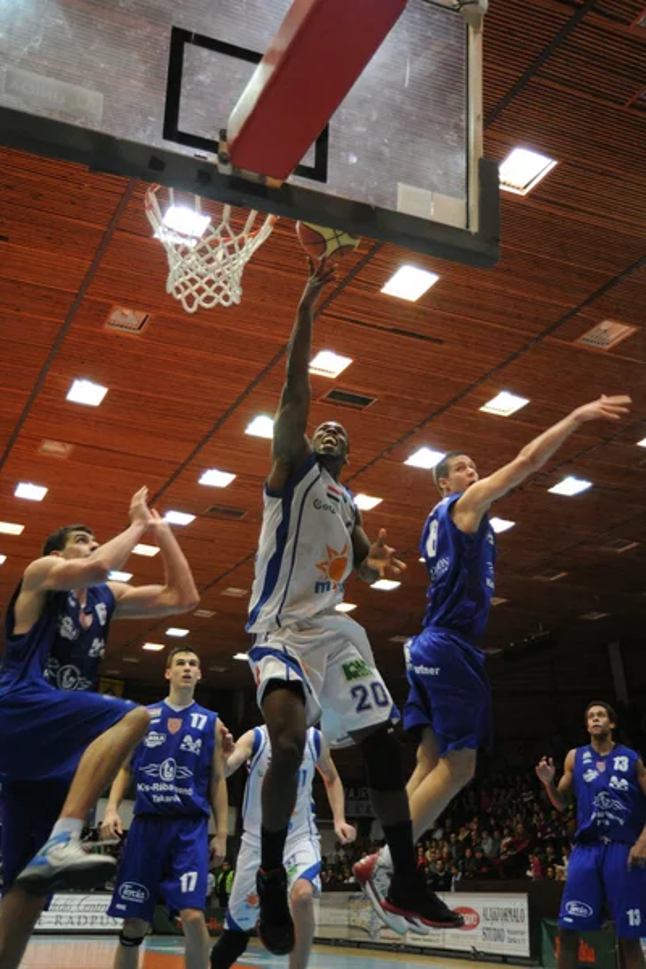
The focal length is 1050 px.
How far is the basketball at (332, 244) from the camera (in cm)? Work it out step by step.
Edge pixels: (295, 230), (359, 244)
Actual size ≈ 29.8 cm
Size in the image = √((359 - 295)² + (244 - 230)²) = 66 px
Distance = focal length × actual size / size in the image = 1050 × 29.8 / 66 = 474.1 cm
